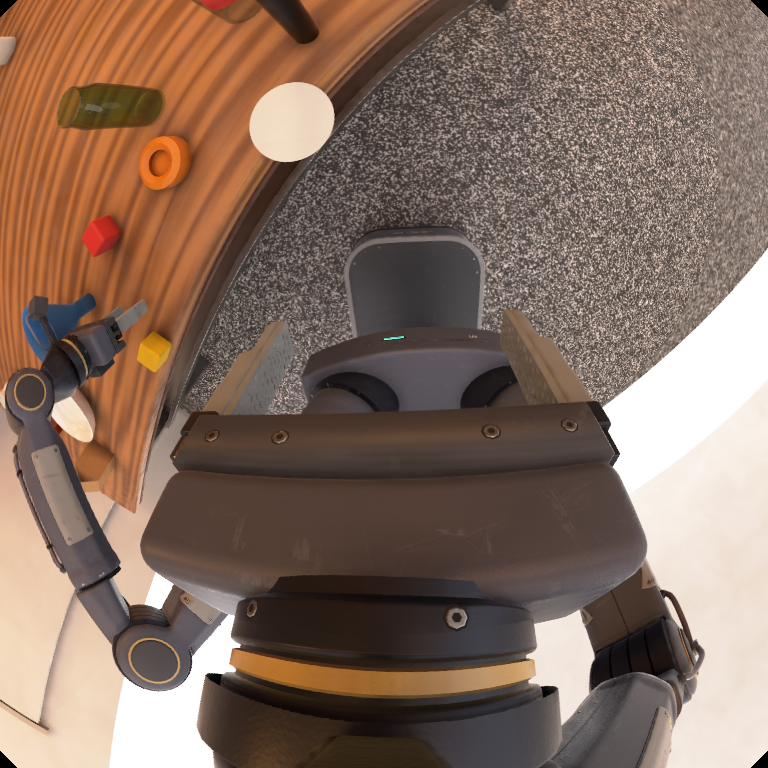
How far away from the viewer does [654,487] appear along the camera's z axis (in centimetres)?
213.4

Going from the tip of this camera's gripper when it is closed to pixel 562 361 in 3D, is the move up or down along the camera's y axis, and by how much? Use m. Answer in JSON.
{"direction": "down", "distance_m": 0.019}

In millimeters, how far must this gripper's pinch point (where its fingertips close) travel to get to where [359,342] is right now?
412

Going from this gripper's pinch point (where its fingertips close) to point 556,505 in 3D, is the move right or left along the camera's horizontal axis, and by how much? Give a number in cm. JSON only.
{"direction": "right", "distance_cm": 2.8}

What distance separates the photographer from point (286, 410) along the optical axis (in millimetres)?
1768

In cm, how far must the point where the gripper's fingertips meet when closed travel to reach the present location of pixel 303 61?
33.9

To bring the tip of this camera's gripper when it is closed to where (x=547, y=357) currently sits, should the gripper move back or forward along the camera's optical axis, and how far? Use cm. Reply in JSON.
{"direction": "back", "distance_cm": 4.8}

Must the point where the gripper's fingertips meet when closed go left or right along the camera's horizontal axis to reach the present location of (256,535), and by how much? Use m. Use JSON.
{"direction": "left", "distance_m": 0.030}

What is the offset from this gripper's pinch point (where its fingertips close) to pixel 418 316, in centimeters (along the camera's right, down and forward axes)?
(11.7, -21.1, 95.0)

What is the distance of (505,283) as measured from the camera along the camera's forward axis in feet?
4.14

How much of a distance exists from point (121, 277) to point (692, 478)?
365.1 cm

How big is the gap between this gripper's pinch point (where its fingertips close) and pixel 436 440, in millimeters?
100

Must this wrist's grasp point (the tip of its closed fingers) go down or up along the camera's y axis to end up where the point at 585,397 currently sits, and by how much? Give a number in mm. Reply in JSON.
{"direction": "down", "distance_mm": 32}

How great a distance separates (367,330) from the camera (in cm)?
115.5

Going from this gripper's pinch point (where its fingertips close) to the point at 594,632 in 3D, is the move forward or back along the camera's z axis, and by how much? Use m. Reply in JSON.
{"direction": "forward", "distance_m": 0.035}

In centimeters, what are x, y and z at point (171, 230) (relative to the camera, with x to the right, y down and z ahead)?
(-28.8, -20.8, 33.2)

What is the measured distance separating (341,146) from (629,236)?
129.4 centimetres

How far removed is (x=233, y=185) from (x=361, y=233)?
0.94 metres

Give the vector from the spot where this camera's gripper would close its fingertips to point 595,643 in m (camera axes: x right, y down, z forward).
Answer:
(0.199, 0.279, 0.026)

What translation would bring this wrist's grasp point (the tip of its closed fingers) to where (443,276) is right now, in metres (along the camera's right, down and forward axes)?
(0.193, -0.331, 0.853)
